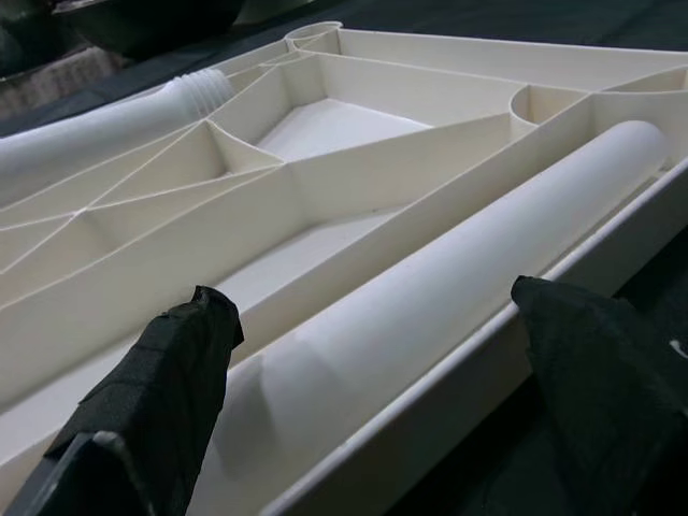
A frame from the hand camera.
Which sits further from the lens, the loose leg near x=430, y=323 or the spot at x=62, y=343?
It's the spot at x=62, y=343.

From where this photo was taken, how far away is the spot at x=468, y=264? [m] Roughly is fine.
The depth is 0.11m.

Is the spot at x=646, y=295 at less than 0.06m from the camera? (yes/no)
No.

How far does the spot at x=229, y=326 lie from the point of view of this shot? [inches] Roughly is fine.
Somewhere near 4in.

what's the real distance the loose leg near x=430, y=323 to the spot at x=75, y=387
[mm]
About 118mm.

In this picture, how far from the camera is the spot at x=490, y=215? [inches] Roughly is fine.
About 5in from the camera.

